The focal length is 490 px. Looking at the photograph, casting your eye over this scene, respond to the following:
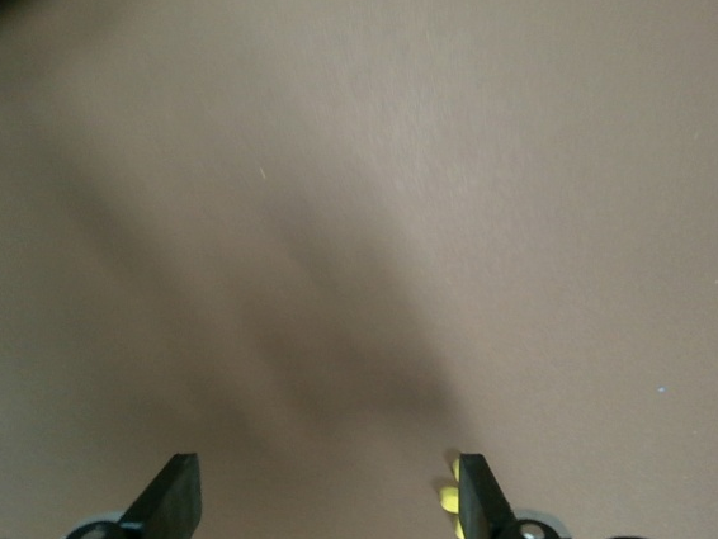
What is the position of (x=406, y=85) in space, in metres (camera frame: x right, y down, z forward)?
(0.020, -0.077, 0.207)

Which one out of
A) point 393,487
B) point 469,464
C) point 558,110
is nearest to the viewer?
point 469,464

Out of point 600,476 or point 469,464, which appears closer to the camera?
point 469,464

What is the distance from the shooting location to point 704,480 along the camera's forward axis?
225 mm

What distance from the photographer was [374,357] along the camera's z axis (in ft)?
0.72

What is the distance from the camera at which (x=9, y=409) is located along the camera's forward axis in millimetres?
228

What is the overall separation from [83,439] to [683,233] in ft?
0.95

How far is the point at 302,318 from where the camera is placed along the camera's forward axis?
220 mm

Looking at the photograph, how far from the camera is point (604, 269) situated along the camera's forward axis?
0.21 meters

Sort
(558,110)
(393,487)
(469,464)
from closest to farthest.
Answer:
(469,464), (558,110), (393,487)

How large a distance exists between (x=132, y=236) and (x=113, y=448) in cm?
10.1

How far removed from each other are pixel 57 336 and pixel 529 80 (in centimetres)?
23.6

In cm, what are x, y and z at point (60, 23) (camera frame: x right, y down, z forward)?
(-12.4, -10.2, 20.6)

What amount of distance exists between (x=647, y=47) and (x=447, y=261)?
4.73 inches

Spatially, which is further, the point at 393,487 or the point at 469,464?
the point at 393,487

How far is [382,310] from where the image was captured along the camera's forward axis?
8.60 inches

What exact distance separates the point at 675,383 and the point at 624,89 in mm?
132

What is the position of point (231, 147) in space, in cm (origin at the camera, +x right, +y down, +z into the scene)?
(-5.4, -5.2, 21.1)

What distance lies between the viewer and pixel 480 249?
0.703 ft

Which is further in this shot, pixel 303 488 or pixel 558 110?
pixel 303 488

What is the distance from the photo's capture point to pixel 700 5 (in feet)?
0.66

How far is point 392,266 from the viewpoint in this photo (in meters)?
0.22

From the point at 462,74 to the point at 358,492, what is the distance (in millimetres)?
193
